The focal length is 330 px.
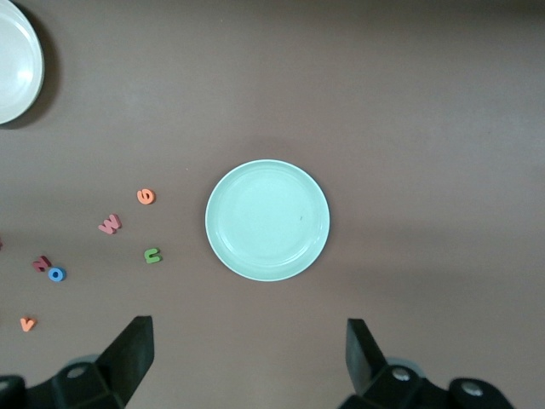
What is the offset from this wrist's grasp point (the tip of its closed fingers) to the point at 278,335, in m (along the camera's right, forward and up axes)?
(0.017, 0.424, -0.172)

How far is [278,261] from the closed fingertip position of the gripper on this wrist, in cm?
39.7

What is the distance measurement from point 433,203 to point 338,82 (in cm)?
25.1

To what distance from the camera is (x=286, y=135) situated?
0.531 m

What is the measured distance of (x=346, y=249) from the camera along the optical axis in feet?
1.831

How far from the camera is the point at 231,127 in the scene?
20.89 inches

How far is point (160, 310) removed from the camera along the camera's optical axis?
586mm

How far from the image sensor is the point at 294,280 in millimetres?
570

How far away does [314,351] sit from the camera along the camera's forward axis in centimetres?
59.0

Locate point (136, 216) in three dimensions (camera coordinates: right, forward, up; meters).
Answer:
(-0.235, 0.559, -0.019)

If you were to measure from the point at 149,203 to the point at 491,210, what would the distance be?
1.872 feet

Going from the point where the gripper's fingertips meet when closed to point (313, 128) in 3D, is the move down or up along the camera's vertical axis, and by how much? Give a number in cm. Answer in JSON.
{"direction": "up", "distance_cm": 18.4}

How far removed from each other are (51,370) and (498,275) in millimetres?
825

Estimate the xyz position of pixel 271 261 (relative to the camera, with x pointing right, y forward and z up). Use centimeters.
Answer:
(-0.6, 55.9, -9.4)

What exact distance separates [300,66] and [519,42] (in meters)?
0.336

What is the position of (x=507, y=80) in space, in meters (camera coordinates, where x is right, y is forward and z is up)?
(0.363, 0.509, 0.196)

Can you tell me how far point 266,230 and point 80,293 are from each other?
35.4cm

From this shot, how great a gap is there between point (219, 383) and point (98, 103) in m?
0.534

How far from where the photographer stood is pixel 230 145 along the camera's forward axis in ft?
1.757

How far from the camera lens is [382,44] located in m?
0.505

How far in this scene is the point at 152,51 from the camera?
0.514m

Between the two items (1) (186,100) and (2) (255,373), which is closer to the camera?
(1) (186,100)

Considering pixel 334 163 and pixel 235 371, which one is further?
pixel 235 371

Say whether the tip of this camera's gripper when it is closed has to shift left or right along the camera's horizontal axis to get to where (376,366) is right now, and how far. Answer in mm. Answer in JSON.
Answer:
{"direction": "right", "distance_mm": 46}

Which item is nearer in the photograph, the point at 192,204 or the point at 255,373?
the point at 192,204
